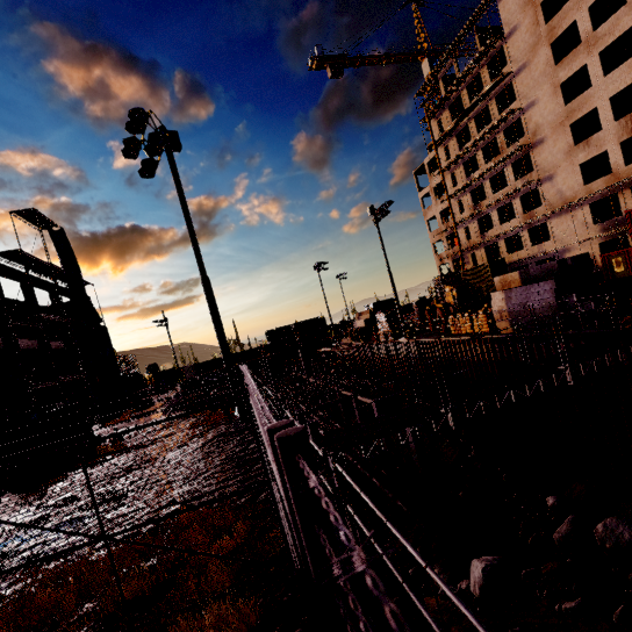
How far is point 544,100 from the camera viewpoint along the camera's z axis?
38.9 meters

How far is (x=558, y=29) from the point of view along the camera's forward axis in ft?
118

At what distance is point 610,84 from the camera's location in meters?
32.7

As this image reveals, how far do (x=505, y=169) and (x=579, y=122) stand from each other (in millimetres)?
8686

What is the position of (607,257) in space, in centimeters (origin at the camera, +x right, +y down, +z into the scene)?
(2255, -445, 2808)

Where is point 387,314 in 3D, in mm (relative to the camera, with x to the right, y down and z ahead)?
(6667, -45, 33935)

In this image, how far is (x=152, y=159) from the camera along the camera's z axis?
14.3 meters

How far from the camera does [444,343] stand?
23.8 meters

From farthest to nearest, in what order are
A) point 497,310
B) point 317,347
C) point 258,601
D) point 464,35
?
point 317,347
point 464,35
point 497,310
point 258,601

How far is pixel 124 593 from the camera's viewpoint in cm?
462

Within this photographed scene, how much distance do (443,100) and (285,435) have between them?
6180 centimetres

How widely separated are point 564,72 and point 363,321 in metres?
31.8

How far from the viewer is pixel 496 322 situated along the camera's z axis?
19496mm

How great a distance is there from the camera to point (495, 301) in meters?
19.3

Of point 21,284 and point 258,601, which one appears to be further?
point 21,284

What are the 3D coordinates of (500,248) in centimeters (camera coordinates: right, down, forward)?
(2470, -890, 4918)

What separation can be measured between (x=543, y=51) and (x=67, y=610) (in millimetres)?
51921

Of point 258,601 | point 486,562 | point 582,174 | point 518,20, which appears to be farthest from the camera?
point 518,20

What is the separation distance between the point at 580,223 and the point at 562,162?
260 inches

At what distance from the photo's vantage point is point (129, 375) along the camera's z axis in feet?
141

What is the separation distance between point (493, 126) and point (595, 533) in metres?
45.1

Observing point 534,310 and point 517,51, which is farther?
point 517,51

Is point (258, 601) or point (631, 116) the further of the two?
point (631, 116)
